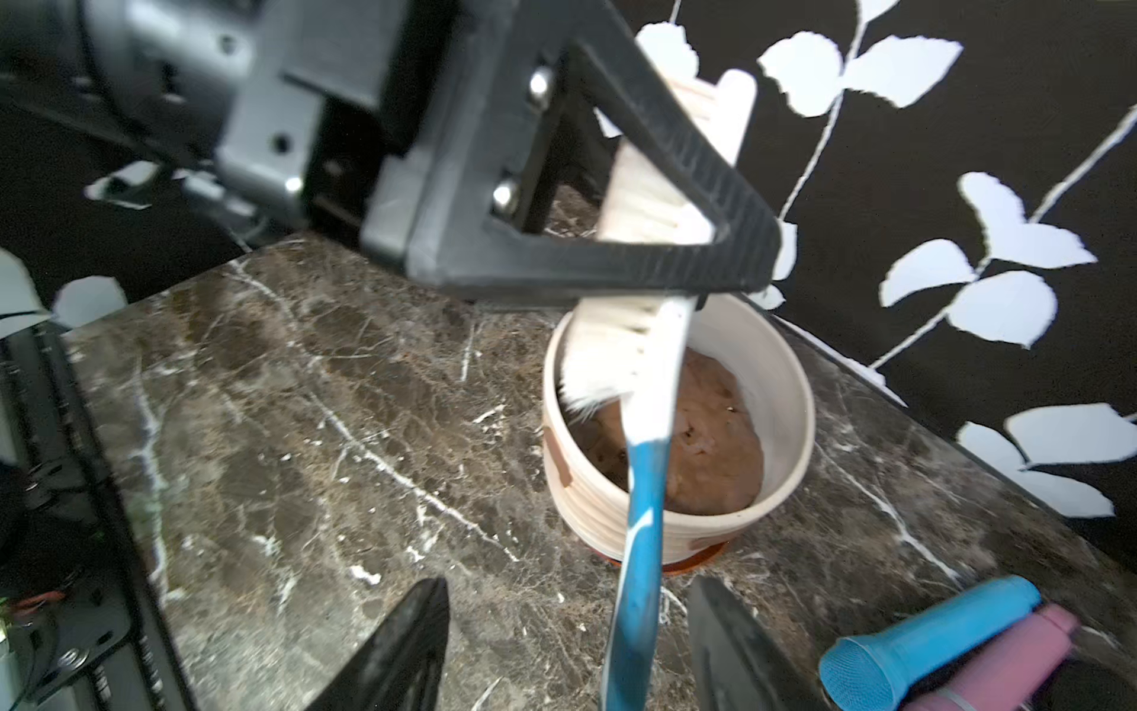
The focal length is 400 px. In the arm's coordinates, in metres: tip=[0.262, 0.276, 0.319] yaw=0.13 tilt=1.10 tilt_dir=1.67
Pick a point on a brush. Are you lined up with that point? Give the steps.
Brush: at (643, 523)
Spot straight below the gripper: (543, 659)
Error right in the image ≈ 0.020 m
Error up in the image ≈ 0.016 m
Image right, in the arm's axes = (cos(yaw), sin(yaw)) = (cos(0.13), sin(0.13)) = (0.992, 0.130)
Image up, in the arm's axes = (-sin(yaw), cos(yaw)) = (-0.130, 0.992)
Move = error right × image right + error up × image up = 0.020 × (0.992, 0.130) + 0.016 × (-0.130, 0.992) = (0.018, 0.018) m
Goal = tip + move = (0.262, 0.276) + (0.018, 0.018) = (0.280, 0.294) m
Length of the move = √(0.018² + 0.018²) = 0.025 m
Lined up (within 0.02 m)? 0.025 ≥ 0.02, so no
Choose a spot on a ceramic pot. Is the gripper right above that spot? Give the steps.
Ceramic pot: at (794, 394)
Spot straight below the gripper: (543, 659)
Error right in the image ≈ 0.185 m
Error up in the image ≈ 0.152 m
Image right, in the arm's axes = (cos(yaw), sin(yaw)) = (cos(0.13), sin(0.13)) = (0.992, 0.130)
Image up, in the arm's axes = (-sin(yaw), cos(yaw)) = (-0.130, 0.992)
Move = error right × image right + error up × image up = 0.185 × (0.992, 0.130) + 0.152 × (-0.130, 0.992) = (0.164, 0.175) m
Goal = tip + move = (0.262, 0.276) + (0.164, 0.175) = (0.426, 0.451) m
Length of the move = √(0.164² + 0.175²) = 0.240 m
Lined up (within 0.02 m)? 0.240 ≥ 0.02, so no
